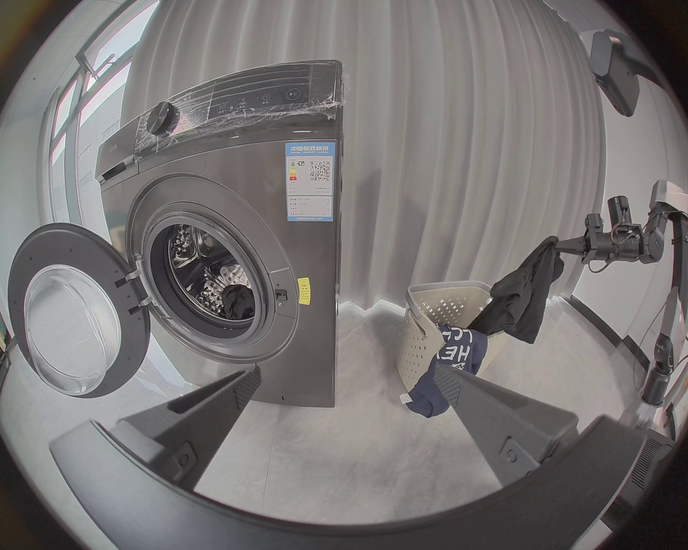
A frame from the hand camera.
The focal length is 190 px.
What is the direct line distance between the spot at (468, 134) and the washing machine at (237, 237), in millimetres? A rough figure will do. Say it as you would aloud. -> nine hundred ninety-three millimetres
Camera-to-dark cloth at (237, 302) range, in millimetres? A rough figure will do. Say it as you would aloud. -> four hundred ninety-four millimetres
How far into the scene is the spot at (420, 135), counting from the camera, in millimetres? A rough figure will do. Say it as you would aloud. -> six hundred fifty-nine millimetres
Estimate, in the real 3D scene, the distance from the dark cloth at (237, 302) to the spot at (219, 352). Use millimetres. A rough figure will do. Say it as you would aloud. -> one hundred fifty-four millimetres
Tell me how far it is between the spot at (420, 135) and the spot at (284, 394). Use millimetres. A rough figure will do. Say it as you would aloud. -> one thousand one hundred twenty-one millimetres
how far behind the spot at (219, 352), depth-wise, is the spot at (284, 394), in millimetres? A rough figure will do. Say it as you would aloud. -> sixty-nine millimetres
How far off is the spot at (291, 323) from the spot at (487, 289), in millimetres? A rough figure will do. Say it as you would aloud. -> seven hundred twenty-five millimetres
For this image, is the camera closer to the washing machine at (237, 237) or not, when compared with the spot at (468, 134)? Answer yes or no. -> yes
